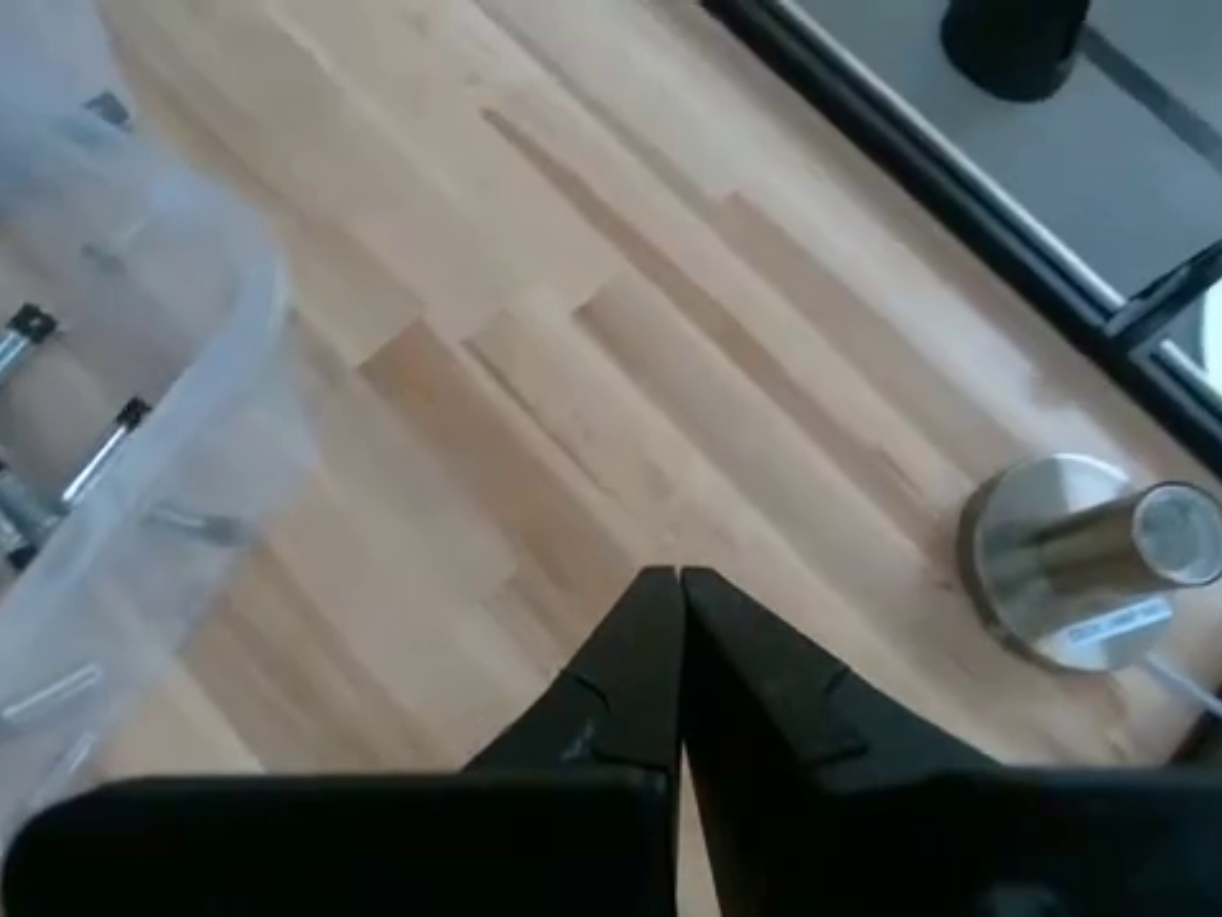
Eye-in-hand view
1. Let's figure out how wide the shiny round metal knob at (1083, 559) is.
9.7 cm
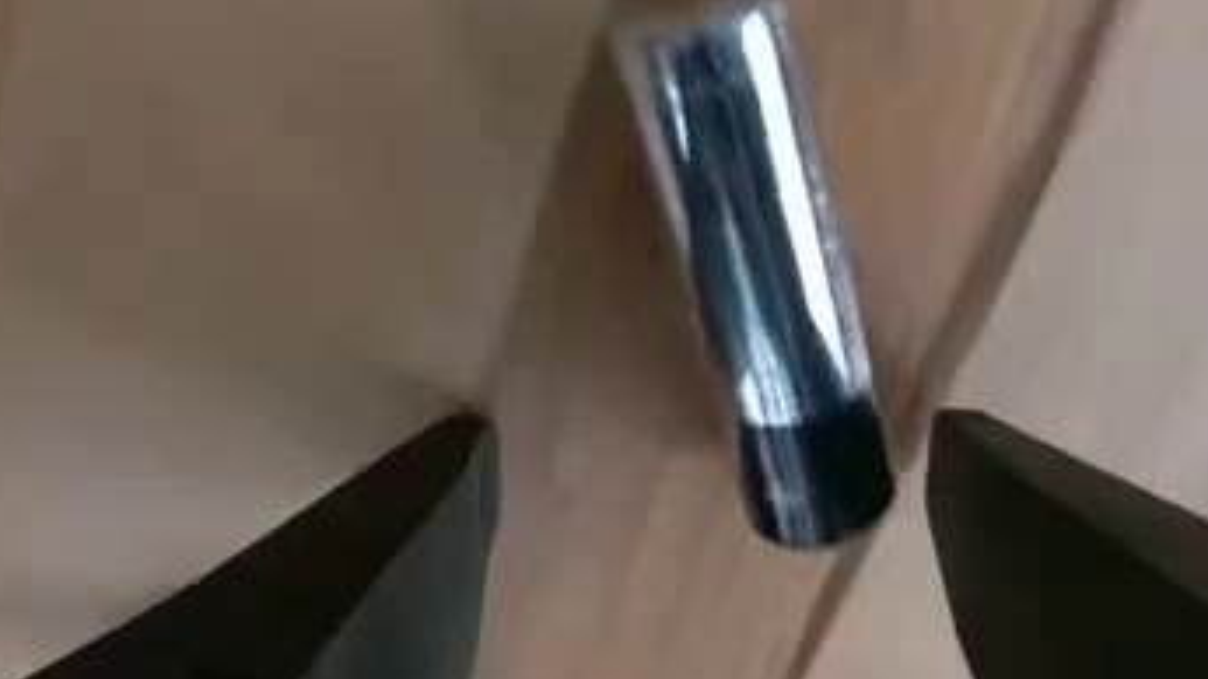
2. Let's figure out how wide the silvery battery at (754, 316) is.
1.3 cm
